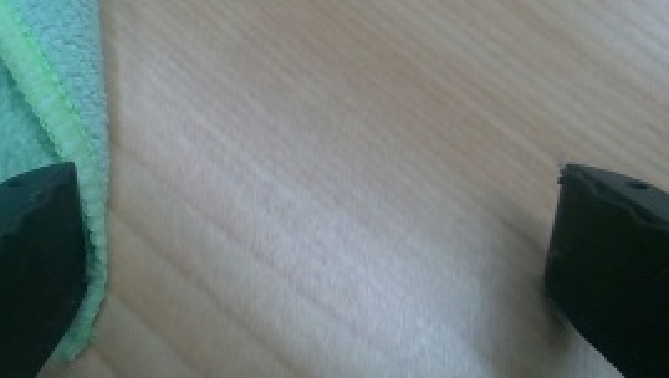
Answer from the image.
<question>Can you measure the spot at 463,302 to the spot at 637,239? [millimeters]</question>
<answer>35 mm.</answer>
<question>I want to know how far the spot at 354,262 is from the camera. [millimeters]</question>
<answer>103 mm.</answer>
<question>When you look at this picture and think about how far things are from the camera, which would you say is nearer, the spot at 463,302 or the spot at 8,317?</question>
<answer>The spot at 8,317.</answer>
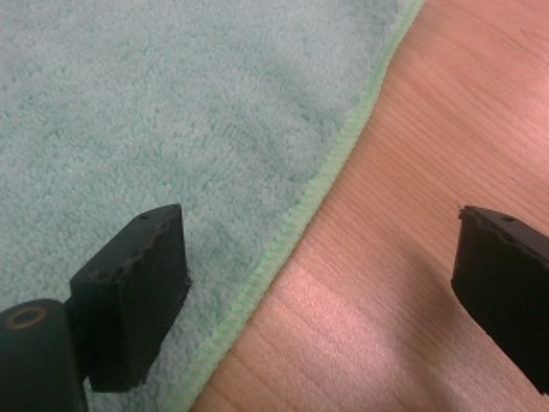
<question>Can you measure the spot at 306,289 to the spot at 31,23? [millimeters]</question>
<answer>149 mm.</answer>
<question>I want to know how far the cloth near 96,110 is from the camera. [millimeters]</question>
<answer>131 mm.</answer>
<question>When you look at this picture and think about how far things are from the camera, which would you say is nearer, the spot at 539,114 or the spot at 275,297?</question>
<answer>The spot at 275,297.</answer>
